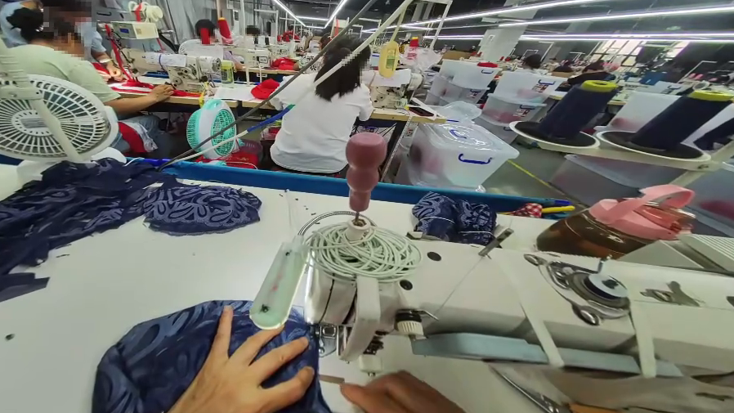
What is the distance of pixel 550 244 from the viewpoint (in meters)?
0.63

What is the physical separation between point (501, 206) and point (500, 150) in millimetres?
830

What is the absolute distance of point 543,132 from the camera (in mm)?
487

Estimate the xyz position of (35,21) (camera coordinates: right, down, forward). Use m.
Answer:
(-1.197, -0.883, 0.548)

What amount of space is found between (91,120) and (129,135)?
0.93 m

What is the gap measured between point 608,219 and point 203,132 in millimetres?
1125

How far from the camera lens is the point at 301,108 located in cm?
89.7

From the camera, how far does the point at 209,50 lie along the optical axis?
1080mm

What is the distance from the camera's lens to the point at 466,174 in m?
1.60

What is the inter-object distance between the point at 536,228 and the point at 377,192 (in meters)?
0.40

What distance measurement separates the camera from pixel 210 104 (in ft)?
2.87

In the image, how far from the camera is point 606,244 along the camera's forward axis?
22.49 inches

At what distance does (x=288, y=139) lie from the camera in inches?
38.81

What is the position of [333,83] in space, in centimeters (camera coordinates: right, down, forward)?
(-10.8, -57.3, 82.5)

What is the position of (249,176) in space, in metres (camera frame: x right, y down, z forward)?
(-0.323, -0.105, 0.659)

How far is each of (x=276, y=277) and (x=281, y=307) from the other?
2.7cm

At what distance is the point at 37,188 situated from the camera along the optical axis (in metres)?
0.35

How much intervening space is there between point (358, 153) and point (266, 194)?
18.54 inches
